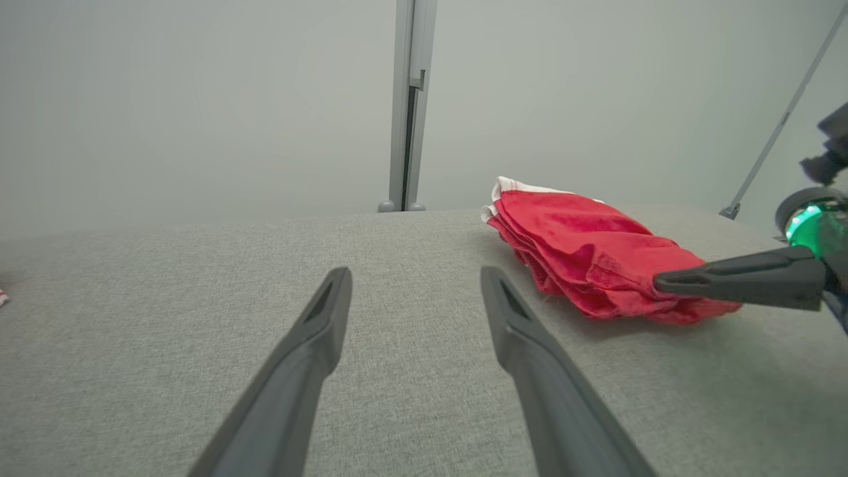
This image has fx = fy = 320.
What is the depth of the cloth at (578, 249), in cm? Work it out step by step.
True size ≈ 18.6 cm
Endpoints: (493, 202), (702, 319)
Size in the image = sqrt((702 - 493)^2 + (319 - 202)^2) = 240 px
Depth = focal length * true size / size in the image = 320 * 18.6 / 240 = 24.8 cm
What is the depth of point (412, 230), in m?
0.357
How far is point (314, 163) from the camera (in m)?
0.647
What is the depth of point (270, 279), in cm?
25.9
